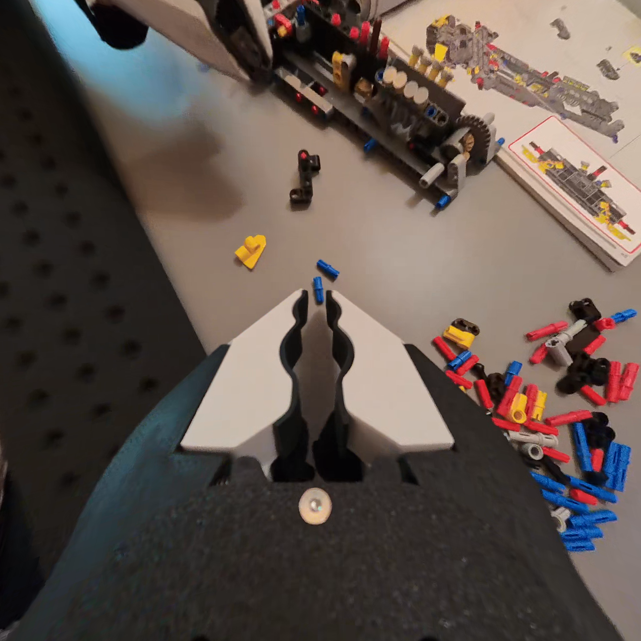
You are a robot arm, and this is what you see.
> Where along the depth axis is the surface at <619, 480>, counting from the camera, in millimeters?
140
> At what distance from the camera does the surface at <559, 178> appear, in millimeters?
186
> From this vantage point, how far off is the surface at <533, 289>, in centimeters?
17.0
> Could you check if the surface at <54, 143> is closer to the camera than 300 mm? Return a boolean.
true
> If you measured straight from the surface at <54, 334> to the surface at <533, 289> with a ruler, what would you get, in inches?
10.8
